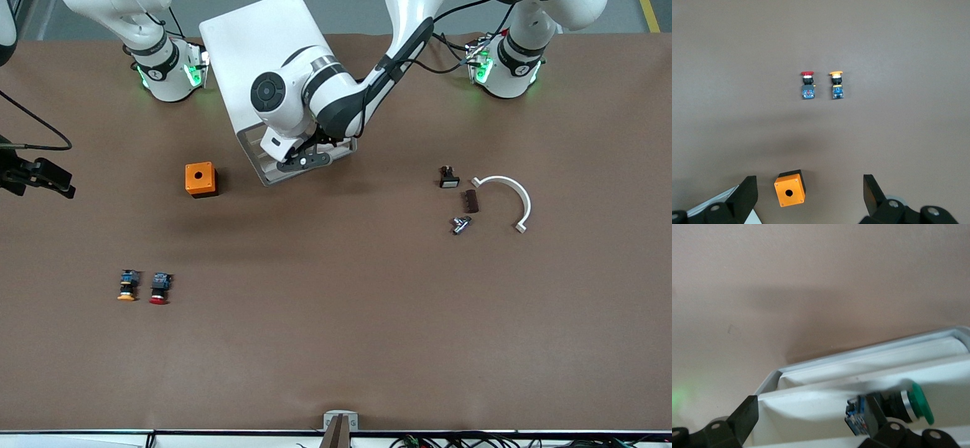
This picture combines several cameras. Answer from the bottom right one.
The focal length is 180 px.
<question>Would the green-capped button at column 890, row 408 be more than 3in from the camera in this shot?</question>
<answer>yes</answer>
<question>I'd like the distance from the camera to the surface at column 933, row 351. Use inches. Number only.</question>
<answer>8.9</answer>
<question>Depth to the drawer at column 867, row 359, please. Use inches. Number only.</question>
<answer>9.8</answer>
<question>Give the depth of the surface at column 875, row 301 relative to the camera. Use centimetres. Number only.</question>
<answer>24.2</answer>
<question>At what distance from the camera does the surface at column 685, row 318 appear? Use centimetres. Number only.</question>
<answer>32.4</answer>
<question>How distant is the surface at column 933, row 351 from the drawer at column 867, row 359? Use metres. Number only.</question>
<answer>0.082</answer>
